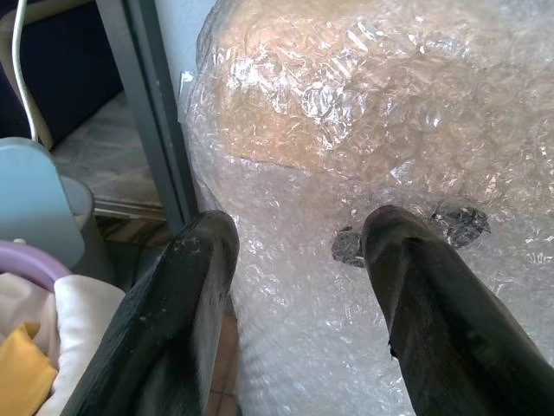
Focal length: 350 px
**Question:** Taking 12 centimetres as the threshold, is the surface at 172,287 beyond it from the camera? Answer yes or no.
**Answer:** No.

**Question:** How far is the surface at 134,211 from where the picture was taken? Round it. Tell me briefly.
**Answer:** The surface at 134,211 is at a depth of 101 centimetres.

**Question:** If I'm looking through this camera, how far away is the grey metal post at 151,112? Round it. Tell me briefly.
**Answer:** The grey metal post at 151,112 appears at a camera distance of 73 centimetres.

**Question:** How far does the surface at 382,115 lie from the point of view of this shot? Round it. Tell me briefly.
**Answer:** The surface at 382,115 sits 10 centimetres from the camera.

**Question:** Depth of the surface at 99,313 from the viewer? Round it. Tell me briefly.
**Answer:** The distance from the camera to the surface at 99,313 is 29 centimetres.

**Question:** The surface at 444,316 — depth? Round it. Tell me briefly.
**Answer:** The surface at 444,316 sits 6 centimetres from the camera.

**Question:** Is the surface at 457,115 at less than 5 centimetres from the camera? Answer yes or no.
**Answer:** No.

